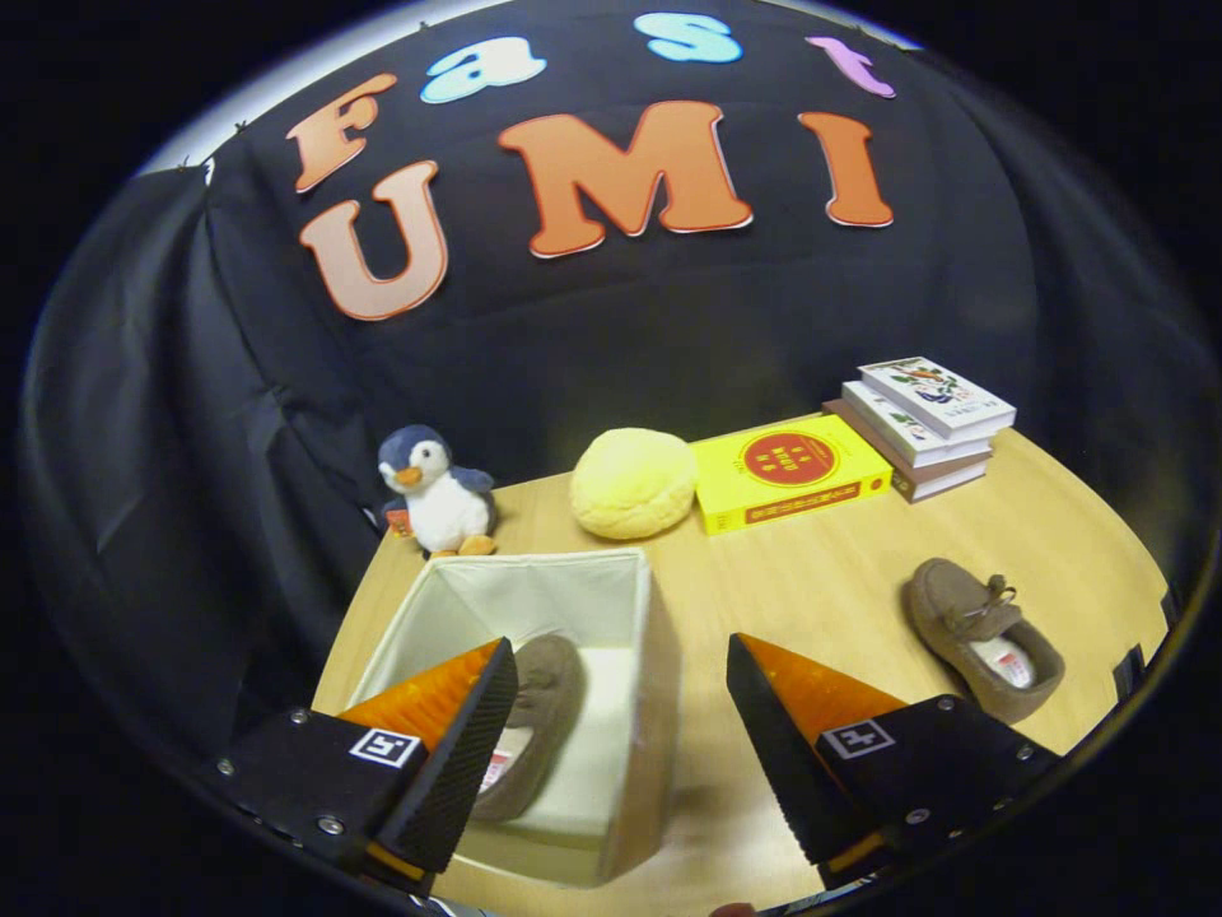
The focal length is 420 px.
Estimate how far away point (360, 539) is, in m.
0.886
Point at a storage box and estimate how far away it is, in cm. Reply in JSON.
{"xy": [521, 596], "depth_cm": 33.7}
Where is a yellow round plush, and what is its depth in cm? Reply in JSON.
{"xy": [634, 479], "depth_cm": 48.2}
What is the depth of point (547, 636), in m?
0.367
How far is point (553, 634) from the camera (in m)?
0.369
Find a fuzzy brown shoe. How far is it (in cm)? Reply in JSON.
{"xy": [945, 596], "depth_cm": 27.2}
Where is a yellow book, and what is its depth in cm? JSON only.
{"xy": [787, 469], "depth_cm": 52.8}
